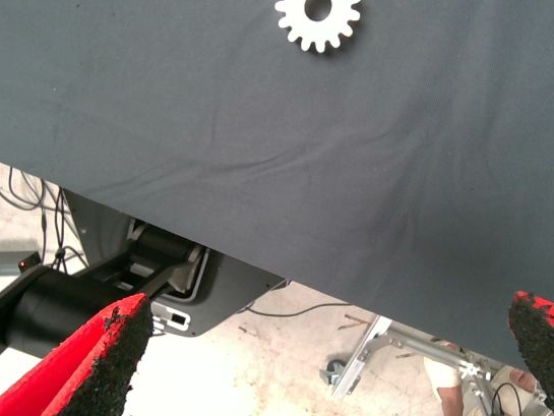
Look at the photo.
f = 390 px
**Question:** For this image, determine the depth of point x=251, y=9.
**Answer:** 26 cm

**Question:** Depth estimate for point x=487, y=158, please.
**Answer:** 27 cm

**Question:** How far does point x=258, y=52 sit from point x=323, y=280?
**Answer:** 18 cm

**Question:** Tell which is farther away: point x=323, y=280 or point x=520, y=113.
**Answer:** point x=323, y=280

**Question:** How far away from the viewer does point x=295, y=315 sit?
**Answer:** 133 cm

